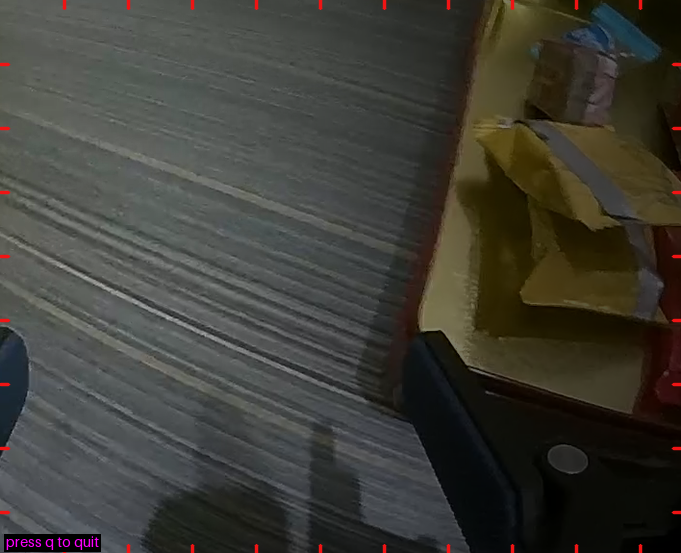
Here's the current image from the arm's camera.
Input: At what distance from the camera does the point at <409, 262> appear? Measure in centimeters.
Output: 23
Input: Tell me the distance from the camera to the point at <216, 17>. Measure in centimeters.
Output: 29
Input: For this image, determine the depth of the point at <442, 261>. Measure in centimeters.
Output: 23
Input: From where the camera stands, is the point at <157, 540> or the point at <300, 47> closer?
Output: point at <157, 540>
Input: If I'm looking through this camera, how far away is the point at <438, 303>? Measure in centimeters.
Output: 22
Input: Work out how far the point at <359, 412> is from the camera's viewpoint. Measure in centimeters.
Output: 20
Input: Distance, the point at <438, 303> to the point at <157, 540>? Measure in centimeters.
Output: 13
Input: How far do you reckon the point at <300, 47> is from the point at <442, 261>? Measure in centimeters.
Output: 13
